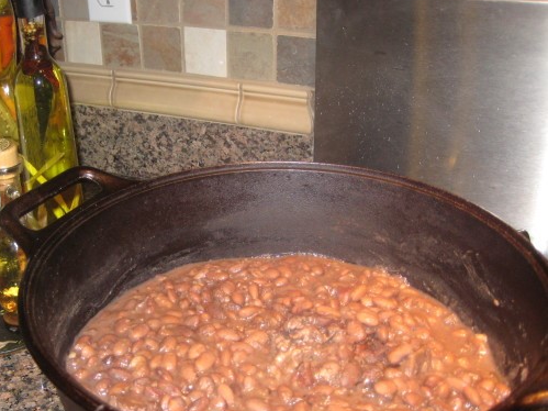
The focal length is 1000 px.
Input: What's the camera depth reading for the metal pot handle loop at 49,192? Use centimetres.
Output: 84.3 cm
